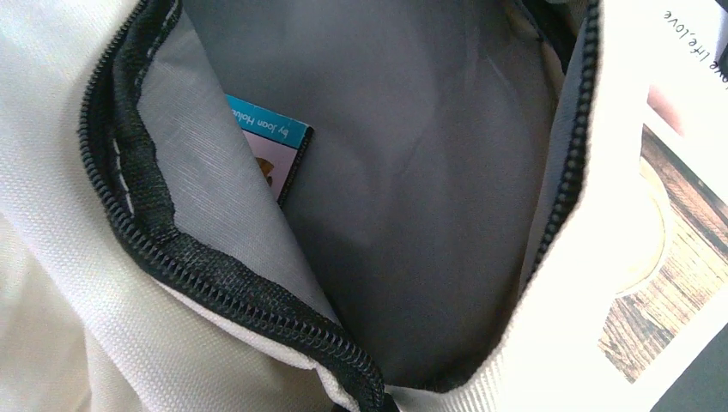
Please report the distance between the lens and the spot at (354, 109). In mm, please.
approximately 191 mm
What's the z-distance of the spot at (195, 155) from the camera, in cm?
approximately 12.9 cm
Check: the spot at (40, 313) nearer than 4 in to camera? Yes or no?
no
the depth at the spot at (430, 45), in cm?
approximately 19.2 cm
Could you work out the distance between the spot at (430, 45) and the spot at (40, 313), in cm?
approximately 24.1 cm
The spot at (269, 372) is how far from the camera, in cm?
approximately 10.9 cm
